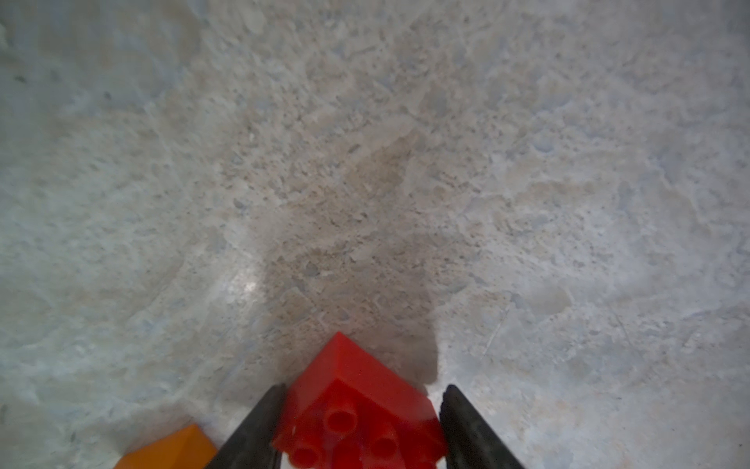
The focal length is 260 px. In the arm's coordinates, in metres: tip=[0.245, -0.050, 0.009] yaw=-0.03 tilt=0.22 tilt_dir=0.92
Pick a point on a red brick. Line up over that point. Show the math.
Red brick: at (349, 378)
Spot straight below the gripper: (364, 394)
Gap right in the picture ≈ -0.007 m
Gap up in the picture ≈ 0.024 m
Picture right, in the arm's axes = (cos(yaw), sin(yaw)) = (cos(-0.03), sin(-0.03)) = (1.000, -0.030)
Picture up, in the arm's axes = (-sin(yaw), cos(yaw)) = (0.030, 1.000)
Move = gap right · picture right + gap up · picture up = -0.007 · (1.000, -0.030) + 0.024 · (0.030, 1.000) = (-0.006, 0.024) m
Goal = tip + move = (0.245, -0.050) + (-0.006, 0.024) = (0.239, -0.026) m
Distance to move = √((-0.006)² + 0.024²) = 0.025 m
Lined up already (within 0.02 m)? 0.025 ≥ 0.02, so no
